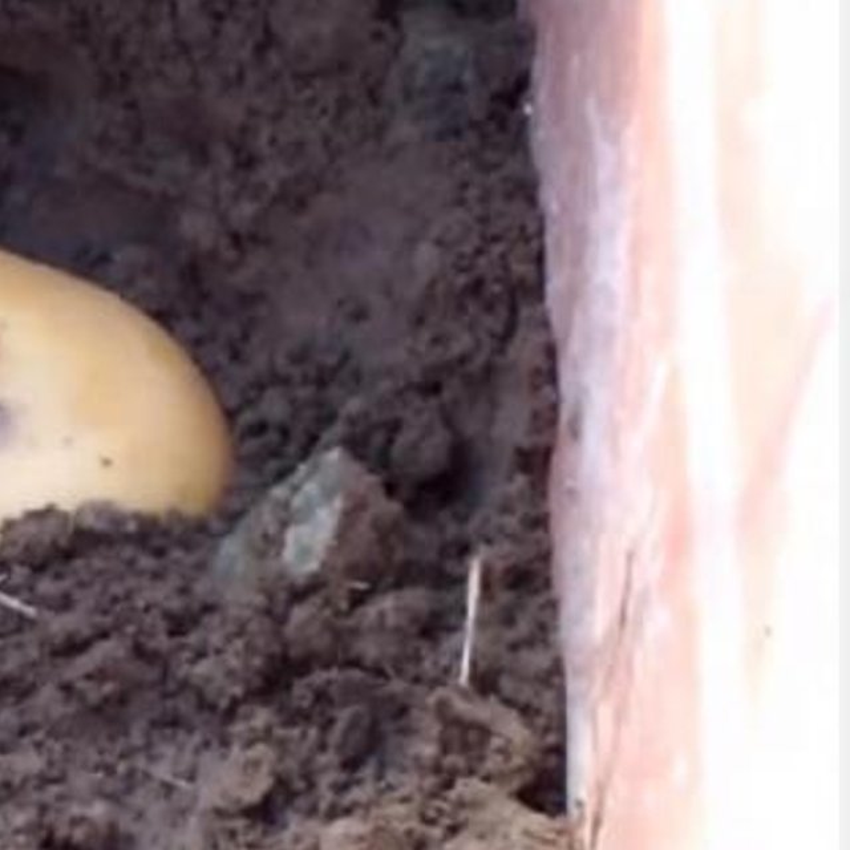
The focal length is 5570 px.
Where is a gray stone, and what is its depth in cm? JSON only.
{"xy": [315, 526], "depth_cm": 75.3}
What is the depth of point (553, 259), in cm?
77.9
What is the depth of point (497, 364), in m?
0.777
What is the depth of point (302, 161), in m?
0.806
